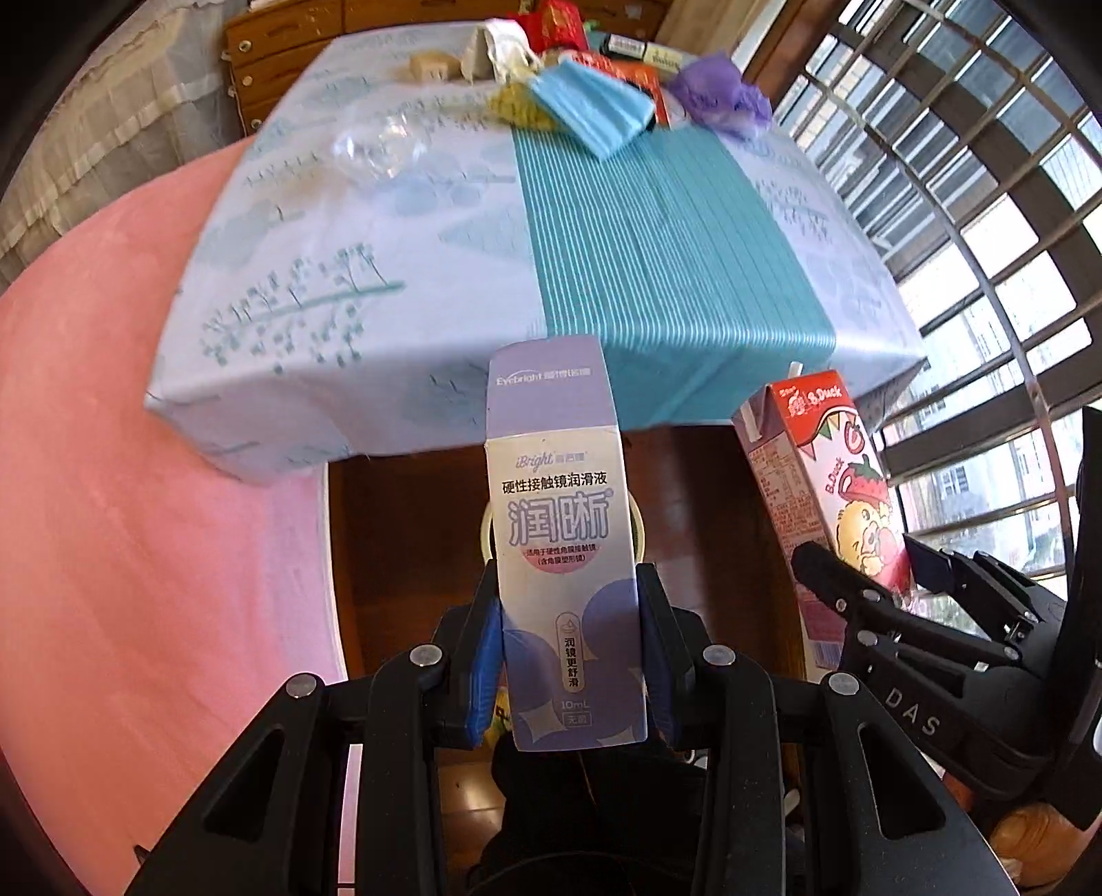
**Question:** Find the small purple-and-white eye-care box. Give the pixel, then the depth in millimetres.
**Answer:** (565,551), 100 millimetres

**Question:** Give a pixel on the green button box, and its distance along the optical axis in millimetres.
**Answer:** not in view

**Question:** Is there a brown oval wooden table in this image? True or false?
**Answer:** false

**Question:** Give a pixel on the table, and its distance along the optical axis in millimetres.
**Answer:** (330,290), 193 millimetres

